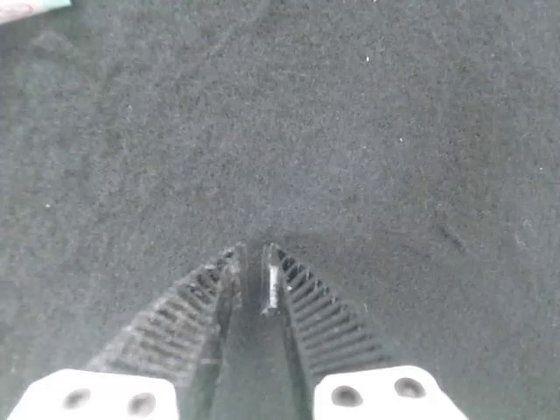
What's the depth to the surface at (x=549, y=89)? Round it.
Around 0.16 meters.

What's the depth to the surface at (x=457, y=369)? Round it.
Around 0.15 meters.

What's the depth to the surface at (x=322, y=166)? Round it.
Around 0.15 meters.

